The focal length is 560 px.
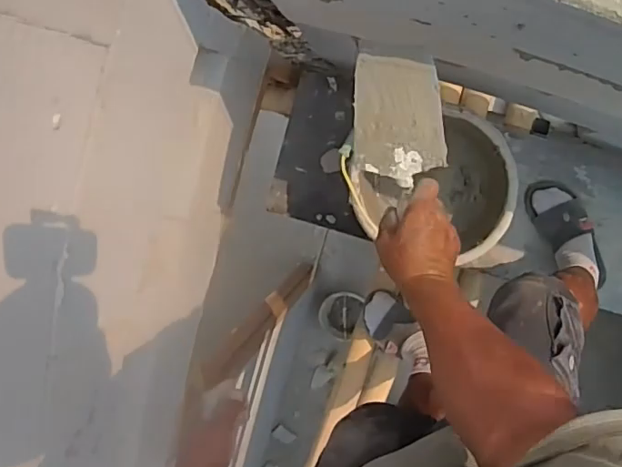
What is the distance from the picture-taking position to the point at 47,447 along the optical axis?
0.590m

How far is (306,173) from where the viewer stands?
118.0 cm

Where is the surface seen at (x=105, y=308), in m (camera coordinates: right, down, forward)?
(-0.257, 0.096, 0.666)

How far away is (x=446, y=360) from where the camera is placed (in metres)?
0.454

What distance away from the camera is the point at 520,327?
643 millimetres

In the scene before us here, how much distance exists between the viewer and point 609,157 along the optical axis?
1.061 meters

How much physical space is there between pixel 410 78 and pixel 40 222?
39.4 cm

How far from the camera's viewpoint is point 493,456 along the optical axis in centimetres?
36.5

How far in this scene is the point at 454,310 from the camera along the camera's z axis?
484 millimetres

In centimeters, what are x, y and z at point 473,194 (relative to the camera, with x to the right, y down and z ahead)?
(30.4, -7.2, 101.8)

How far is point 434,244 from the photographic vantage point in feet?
1.824

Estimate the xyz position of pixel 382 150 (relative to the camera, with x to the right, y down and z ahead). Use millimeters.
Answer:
(73, -85, 569)

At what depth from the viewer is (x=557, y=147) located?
1.082 m
